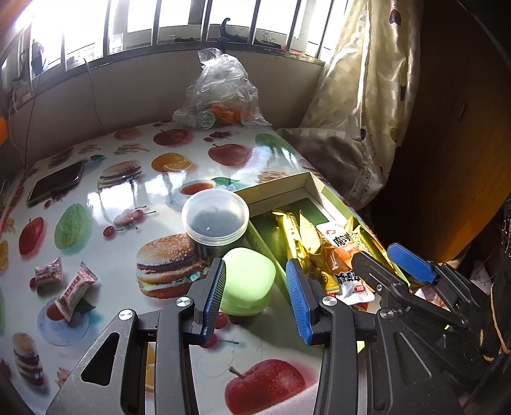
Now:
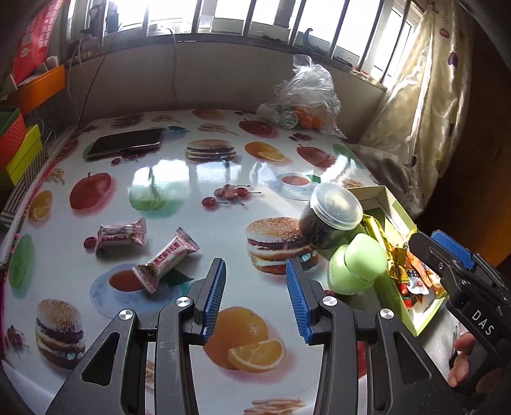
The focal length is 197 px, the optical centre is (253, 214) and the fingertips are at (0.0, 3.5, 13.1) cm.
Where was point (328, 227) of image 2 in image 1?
[203, 245]
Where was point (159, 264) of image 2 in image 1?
[68, 297]
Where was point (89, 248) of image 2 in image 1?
[32, 287]
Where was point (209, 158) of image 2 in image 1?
[116, 184]
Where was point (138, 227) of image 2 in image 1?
[56, 265]
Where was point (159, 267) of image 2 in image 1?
[68, 300]
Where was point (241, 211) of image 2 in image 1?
[134, 235]
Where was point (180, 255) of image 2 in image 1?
[82, 287]
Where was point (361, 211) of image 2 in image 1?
[248, 219]
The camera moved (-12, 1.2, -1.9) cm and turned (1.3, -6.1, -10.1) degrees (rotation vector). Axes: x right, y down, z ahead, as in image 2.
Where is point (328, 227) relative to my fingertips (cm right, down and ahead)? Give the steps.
In image 1: (203, 245)
Lens distortion: small
Without the rotation = (203, 245) rotated by (-1.3, 6.1, 10.1) degrees = (220, 242)
Disparity in x = 220 − 328 = -108 px
Pixels from centre = 220 − 253 = -33 px
Depth = (focal length × move right − pixels from centre × move ahead) ÷ disparity = (197 × (-12) − (-33) × (-1.9)) ÷ (-108) = (-2364 − 62.7) ÷ (-108) = -2426.7 ÷ (-108) = 22.5 cm
Right of the camera ≈ 9.0 cm
Down from the camera ≈ 1.6 cm
Offset = (right, down, depth) − fingertips = (9.0, 1.6, 22.5) − (0.0, 3.5, 13.1) = (9.0, -1.9, 9.4) cm
Between the fingers? no
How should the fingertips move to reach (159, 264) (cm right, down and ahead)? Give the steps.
In image 1: (68, 297)
Lens distortion: too large to triangulate
Depth by eye ≈ 17.4 cm
Right of the camera ≈ -9.3 cm
Down from the camera ≈ 4.9 cm
Offset = (right, down, depth) − fingertips = (-9.3, 4.9, 17.4) − (0.0, 3.5, 13.1) = (-9.3, 1.4, 4.3) cm
Between the fingers? no
